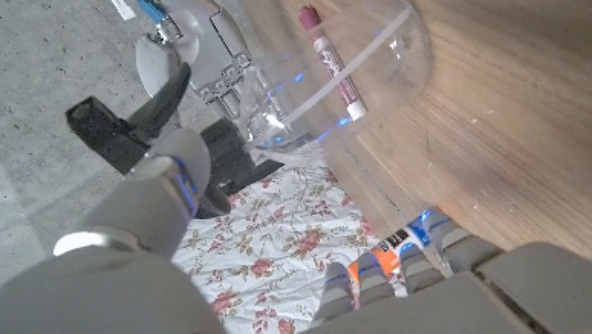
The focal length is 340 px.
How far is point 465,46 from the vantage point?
17.3 cm

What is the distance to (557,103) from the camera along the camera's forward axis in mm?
129

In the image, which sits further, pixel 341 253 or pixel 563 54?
pixel 341 253

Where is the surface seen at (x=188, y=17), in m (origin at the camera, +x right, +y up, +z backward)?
(-0.117, 0.155, -0.456)

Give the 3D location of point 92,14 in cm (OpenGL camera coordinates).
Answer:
(-40.4, 27.9, -85.7)

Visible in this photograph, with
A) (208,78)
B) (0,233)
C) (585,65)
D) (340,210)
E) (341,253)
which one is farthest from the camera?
(0,233)

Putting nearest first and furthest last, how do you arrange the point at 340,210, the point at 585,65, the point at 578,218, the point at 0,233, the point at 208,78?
the point at 585,65
the point at 578,218
the point at 208,78
the point at 340,210
the point at 0,233

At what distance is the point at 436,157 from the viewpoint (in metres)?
0.264

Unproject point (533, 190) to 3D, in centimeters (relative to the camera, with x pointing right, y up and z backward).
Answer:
(12.9, -1.1, -16.6)

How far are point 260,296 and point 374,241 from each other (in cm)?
28.3

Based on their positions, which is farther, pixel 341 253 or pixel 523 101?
pixel 341 253

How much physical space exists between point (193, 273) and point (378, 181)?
0.617 metres

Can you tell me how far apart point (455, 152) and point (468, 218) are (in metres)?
0.062

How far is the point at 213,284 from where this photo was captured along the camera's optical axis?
2.856ft

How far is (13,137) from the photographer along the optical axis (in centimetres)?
92.4

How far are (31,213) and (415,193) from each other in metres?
1.031

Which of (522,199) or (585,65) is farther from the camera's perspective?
(522,199)

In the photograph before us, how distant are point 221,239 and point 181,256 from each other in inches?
4.61

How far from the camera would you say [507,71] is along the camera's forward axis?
15.0 cm

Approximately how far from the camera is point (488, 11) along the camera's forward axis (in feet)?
0.484

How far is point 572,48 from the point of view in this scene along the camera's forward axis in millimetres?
114

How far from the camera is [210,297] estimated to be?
0.842 m

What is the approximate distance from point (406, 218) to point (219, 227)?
0.667 meters
